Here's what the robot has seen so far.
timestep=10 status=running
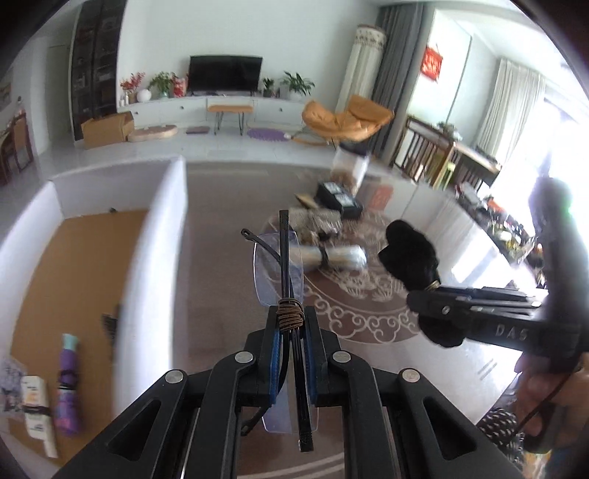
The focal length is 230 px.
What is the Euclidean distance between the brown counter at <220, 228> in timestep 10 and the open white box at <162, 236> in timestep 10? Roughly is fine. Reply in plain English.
Close to 14 cm.
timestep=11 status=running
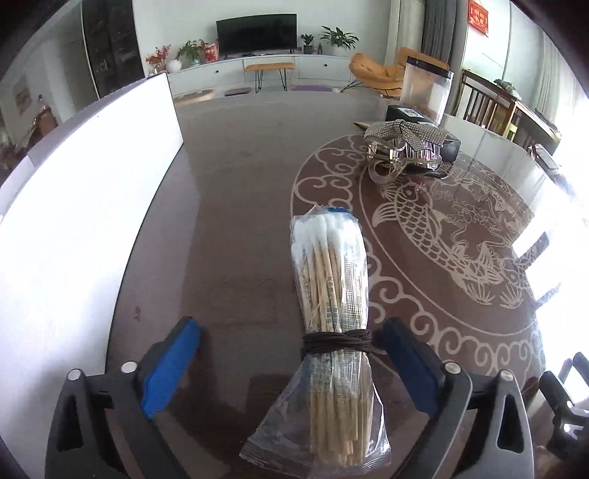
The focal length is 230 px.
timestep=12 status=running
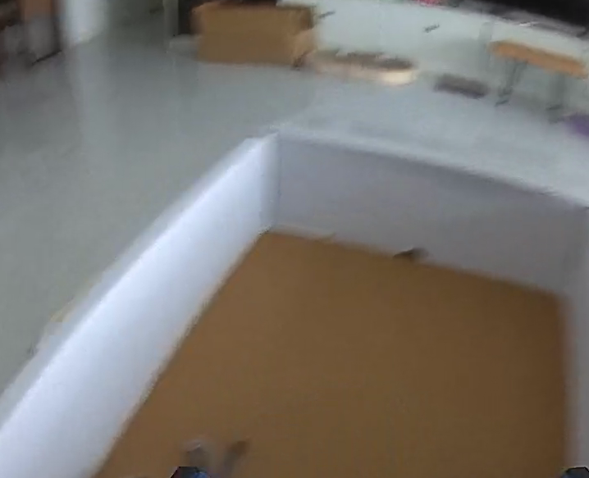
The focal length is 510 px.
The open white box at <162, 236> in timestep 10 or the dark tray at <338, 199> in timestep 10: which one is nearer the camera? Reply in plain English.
The open white box is the nearer one.
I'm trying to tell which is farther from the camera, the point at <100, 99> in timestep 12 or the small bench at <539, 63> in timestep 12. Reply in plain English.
Looks like the point at <100, 99> in timestep 12.
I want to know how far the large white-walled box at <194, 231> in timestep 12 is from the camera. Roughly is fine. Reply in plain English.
Depth: 38 cm.
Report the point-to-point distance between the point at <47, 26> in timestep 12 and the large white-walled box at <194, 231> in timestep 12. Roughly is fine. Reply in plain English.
Close to 386 cm.
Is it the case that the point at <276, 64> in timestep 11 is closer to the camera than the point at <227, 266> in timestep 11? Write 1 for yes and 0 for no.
0
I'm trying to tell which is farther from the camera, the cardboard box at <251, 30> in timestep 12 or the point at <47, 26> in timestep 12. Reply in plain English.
The point at <47, 26> in timestep 12 is deeper.
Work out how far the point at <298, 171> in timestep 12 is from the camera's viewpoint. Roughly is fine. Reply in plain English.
Approximately 46 cm.
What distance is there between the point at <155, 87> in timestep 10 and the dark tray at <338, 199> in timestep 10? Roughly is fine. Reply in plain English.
289 cm or so.
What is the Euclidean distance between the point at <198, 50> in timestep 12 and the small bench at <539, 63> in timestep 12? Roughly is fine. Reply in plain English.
Approximately 187 cm.
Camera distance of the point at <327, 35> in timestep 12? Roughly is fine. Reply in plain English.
285 cm, roughly.
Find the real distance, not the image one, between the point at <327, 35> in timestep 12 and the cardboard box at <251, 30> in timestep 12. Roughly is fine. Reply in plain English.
I get 46 cm.
